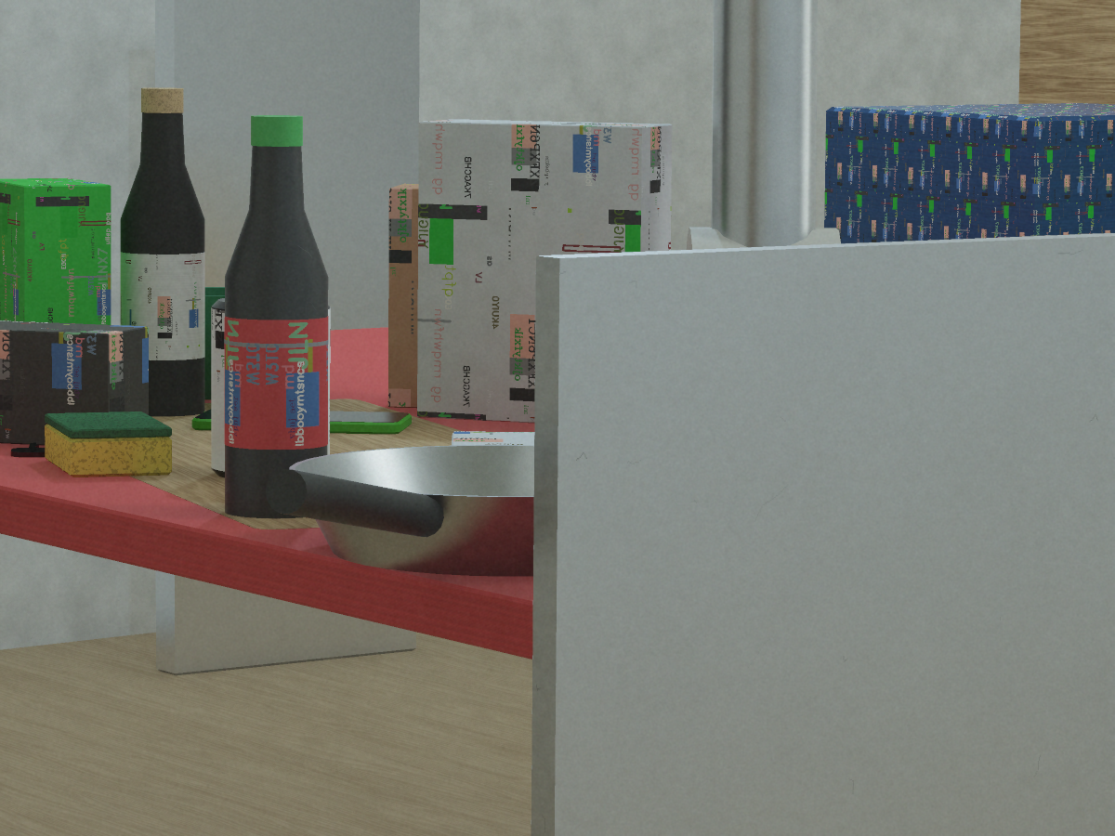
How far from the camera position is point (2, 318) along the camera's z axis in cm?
296.7

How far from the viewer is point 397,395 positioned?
3036mm

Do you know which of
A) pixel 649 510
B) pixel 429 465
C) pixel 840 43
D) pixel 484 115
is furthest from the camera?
pixel 840 43

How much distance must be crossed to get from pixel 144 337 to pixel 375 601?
0.63m

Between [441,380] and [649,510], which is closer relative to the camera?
[649,510]

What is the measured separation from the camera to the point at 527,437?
2.72 metres

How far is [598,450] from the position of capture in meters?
2.08

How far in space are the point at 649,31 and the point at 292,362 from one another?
4555 mm

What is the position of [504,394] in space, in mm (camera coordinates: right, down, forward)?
(-38, -17, 2944)

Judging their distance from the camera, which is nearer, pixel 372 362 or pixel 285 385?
pixel 285 385

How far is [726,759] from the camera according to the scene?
2143mm

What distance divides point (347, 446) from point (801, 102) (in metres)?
0.39

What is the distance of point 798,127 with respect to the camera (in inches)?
111.52

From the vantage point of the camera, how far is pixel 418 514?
7.026 feet

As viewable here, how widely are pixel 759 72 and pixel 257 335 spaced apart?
0.55 meters

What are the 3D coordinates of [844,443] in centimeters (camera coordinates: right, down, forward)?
(14.9, 1.3, 217.0)

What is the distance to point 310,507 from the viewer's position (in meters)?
2.02
